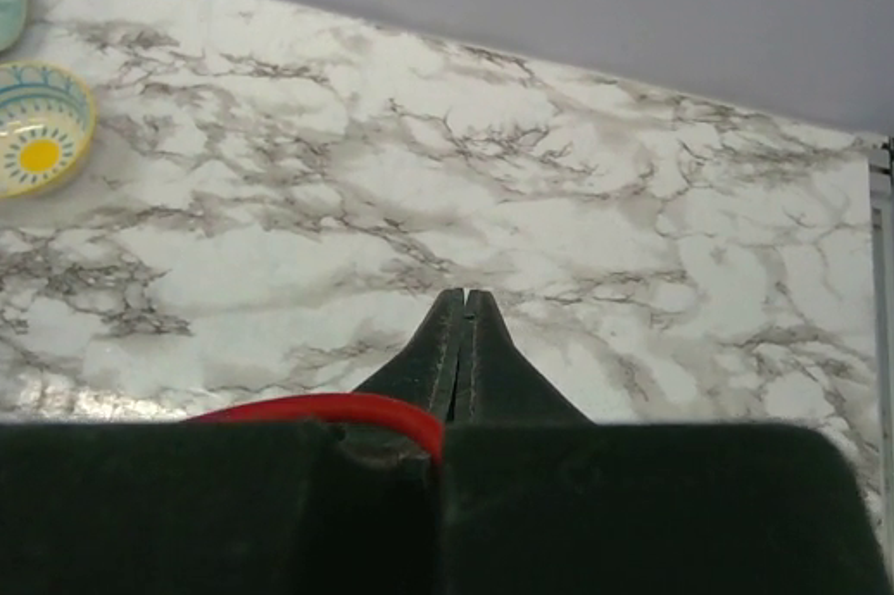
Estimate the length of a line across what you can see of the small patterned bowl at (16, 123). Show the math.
Real size ≈ 10.6 cm
Opposite edges: (17, 62), (17, 194)
Size in pixels = 194 - 62 = 132 px
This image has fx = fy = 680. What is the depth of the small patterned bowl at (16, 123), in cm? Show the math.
Distance = focal length × real size / size in pixels = 680 × 10.6 / 132 = 54.6 cm
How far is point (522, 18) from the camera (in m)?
0.625
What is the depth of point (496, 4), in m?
0.615
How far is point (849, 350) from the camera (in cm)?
57.4
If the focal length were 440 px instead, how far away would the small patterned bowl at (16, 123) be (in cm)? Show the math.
Distance = focal length × real size / size in pixels = 440 × 10.6 / 132 = 35.3 cm
